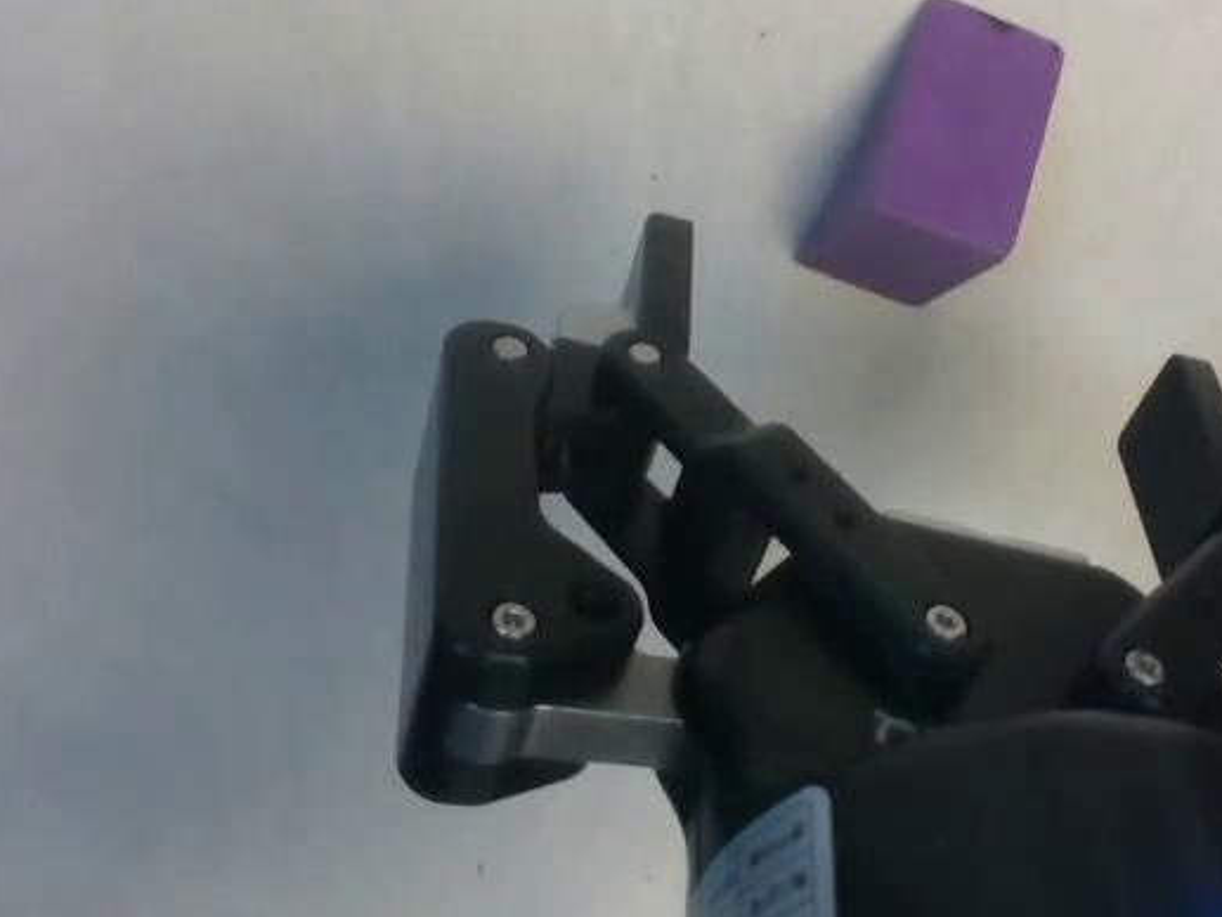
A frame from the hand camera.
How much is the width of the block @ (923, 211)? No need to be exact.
3 cm
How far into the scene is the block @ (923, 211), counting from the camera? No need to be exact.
26 cm
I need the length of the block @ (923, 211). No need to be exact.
6 cm
